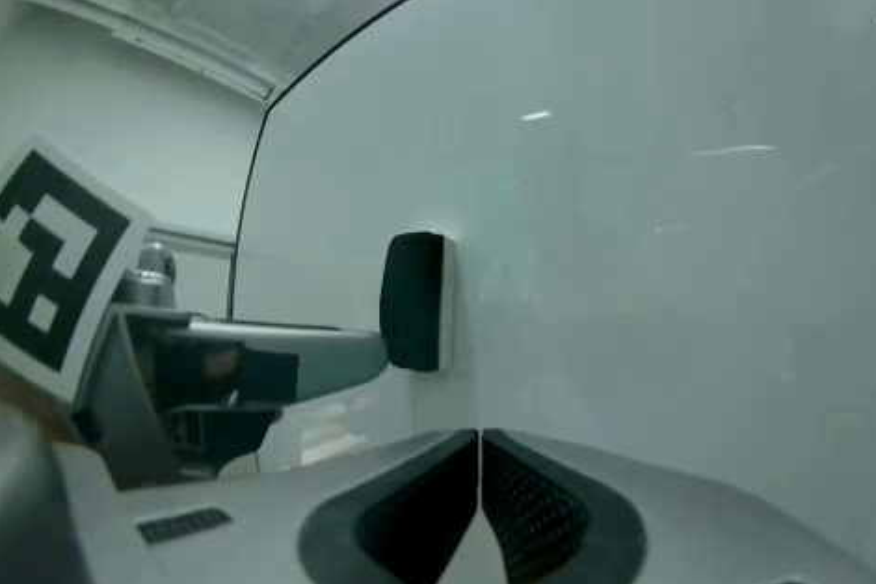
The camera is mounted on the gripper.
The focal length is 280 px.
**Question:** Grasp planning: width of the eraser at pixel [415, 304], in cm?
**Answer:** 6.0 cm

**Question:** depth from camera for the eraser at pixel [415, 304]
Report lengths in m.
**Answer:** 0.208 m

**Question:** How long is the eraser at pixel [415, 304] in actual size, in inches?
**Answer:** 4.2 in

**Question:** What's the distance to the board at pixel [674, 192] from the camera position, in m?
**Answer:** 0.160 m

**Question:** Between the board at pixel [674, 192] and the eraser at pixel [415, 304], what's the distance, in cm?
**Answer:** 20.0 cm

